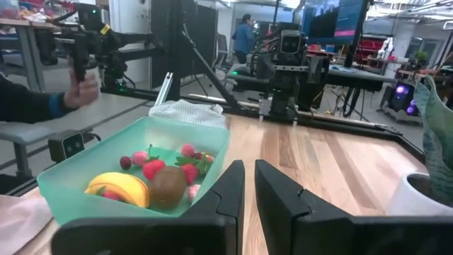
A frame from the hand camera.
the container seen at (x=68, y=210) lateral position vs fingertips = 19.1 cm left
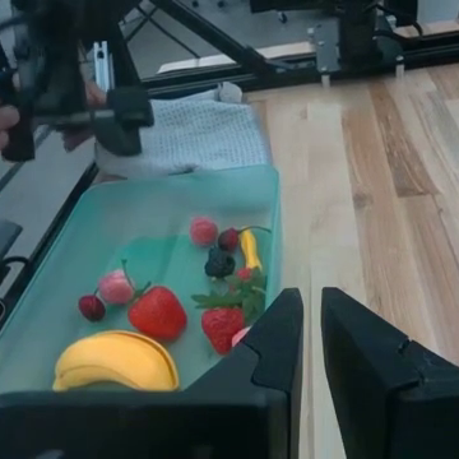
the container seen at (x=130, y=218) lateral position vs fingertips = 15.3 cm left
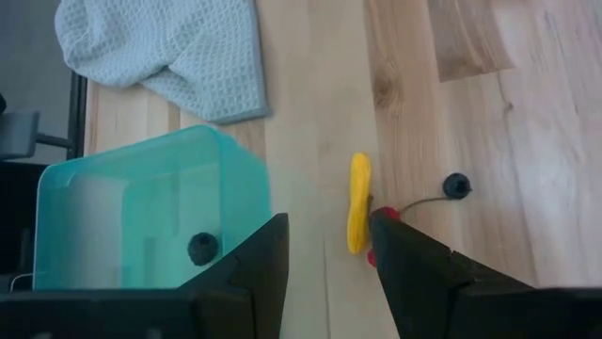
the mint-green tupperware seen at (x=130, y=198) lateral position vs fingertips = 17.9 cm left
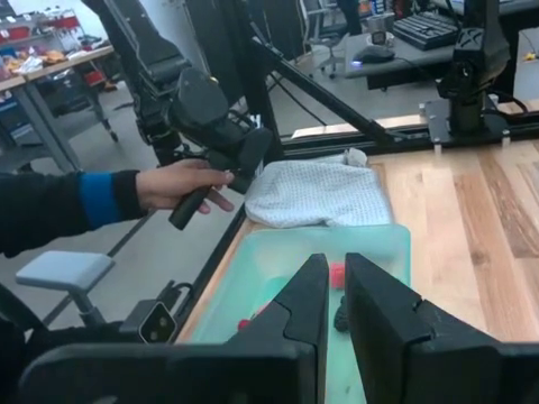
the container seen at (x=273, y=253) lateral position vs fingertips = 4.4 cm left
